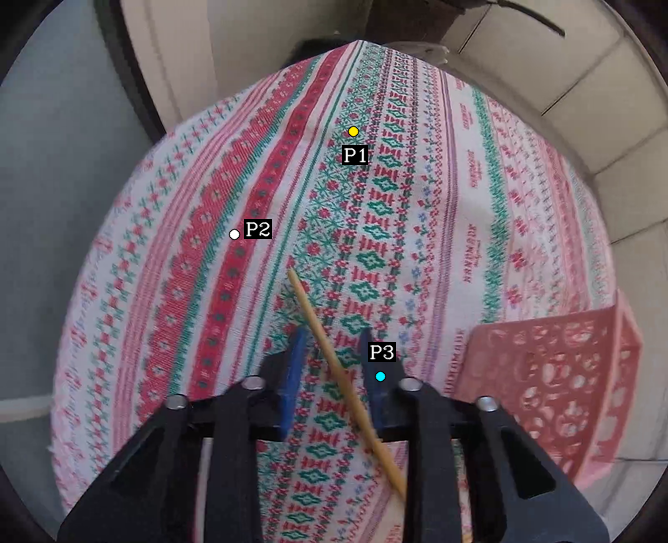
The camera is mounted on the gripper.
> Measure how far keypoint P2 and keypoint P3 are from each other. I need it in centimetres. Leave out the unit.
10.3
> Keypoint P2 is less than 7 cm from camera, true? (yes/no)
no
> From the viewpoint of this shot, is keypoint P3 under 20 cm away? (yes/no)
yes
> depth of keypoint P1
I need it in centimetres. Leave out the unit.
16.2
